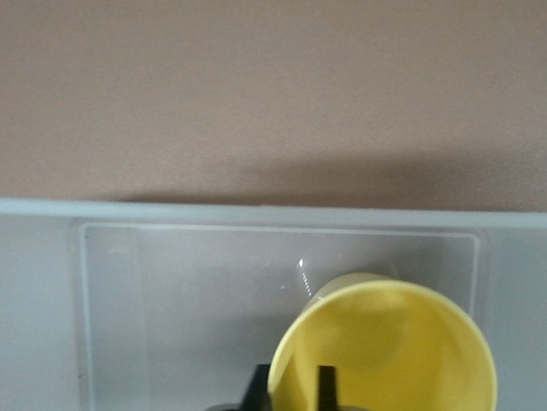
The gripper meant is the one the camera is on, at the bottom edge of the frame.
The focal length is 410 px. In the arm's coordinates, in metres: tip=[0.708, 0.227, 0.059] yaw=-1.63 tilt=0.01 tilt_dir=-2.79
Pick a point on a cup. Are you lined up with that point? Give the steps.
Cup: pixel (401, 362)
Where the gripper would land: (295, 404)
Gap right in the image: about 0.051 m
Gap up in the image: about 0.001 m
Image right, in the arm's axes = (cos(yaw), sin(yaw)) = (cos(-1.63), sin(-1.63)) = (-0.059, -0.998)
Image up, in the arm's axes = (-sin(yaw), cos(yaw)) = (0.998, -0.059)
Move = gap right * image right + gap up * image up = 0.051 * (-0.059, -0.998) + 0.001 * (0.998, -0.059) = (-0.002, -0.051) m
Goal = tip + move = (0.708, 0.227) + (-0.002, -0.051) = (0.706, 0.176) m
Length of the move = sqrt((-0.002)^2 + (-0.051)^2) = 0.051 m
Lined up (within 0.02 m)? 0.051 >= 0.02, so no
